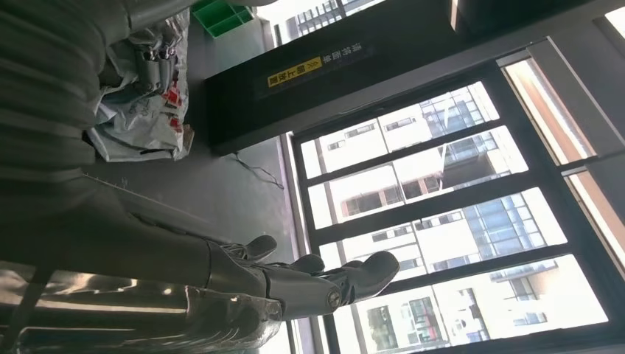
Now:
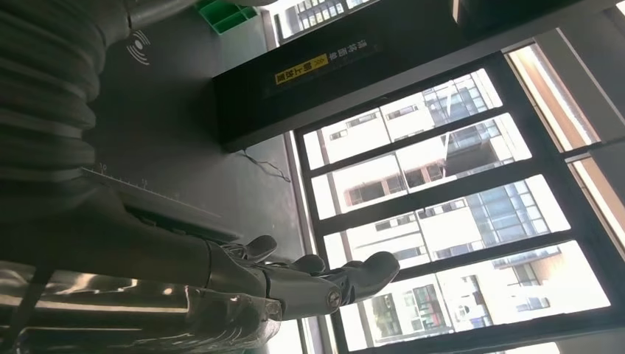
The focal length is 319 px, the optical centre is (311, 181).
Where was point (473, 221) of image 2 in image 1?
[470, 234]
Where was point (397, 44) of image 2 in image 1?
[393, 48]
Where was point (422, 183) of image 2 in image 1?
[419, 194]
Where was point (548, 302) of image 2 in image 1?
[545, 317]
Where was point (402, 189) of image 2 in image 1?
[399, 200]
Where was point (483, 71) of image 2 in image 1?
[480, 84]
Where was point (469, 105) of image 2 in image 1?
[466, 118]
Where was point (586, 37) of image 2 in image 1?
[580, 53]
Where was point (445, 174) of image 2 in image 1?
[442, 186]
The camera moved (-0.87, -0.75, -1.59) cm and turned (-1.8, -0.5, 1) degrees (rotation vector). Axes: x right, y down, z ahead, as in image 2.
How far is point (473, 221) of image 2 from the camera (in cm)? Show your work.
Same point in image 1: (470, 234)
Lens distortion: small
Corrected for the turn = (470, 234) rotated by (1.8, 0.5, -1) degrees = (474, 221)
Parallax in x = 474 - 473 = 1 px, too small to triangulate
Depth: about 280.1 cm
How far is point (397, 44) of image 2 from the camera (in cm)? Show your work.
Same point in image 1: (393, 48)
Lens distortion: small
Corrected for the turn = (393, 48) rotated by (1.8, 0.5, -1) degrees = (395, 34)
Parallax in y = 34 - 44 = -10 px
Pixels from centre = 34 - 181 = -147 px
Depth = (focal length * move down - pixels from centre * move ahead) / parallax = (319 * (-0.75) - (-147) * (-1.59)) / (-10) = (-239.25 - 233.73) / (-10) = -472.98 / (-10) = 47.3 cm
